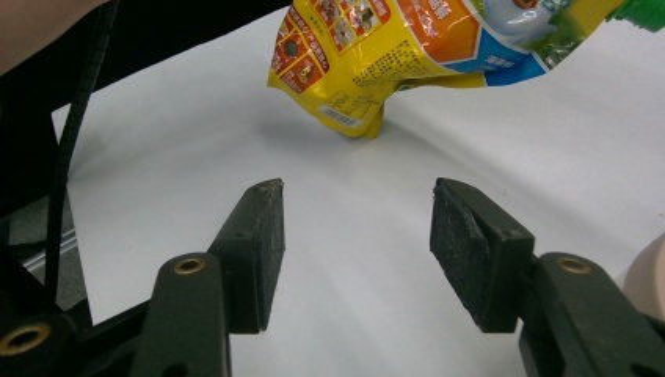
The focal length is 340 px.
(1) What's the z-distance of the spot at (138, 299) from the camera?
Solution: 8.5 in
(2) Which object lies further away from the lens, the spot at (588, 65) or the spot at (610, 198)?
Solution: the spot at (588, 65)
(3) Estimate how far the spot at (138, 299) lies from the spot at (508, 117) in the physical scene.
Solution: 11.6 in
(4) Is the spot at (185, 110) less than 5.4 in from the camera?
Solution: no
